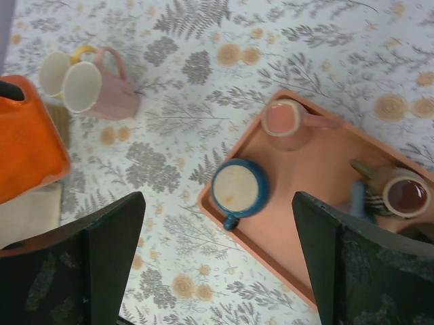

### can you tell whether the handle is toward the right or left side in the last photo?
left

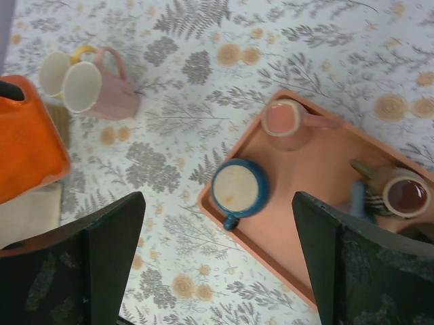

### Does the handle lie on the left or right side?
left

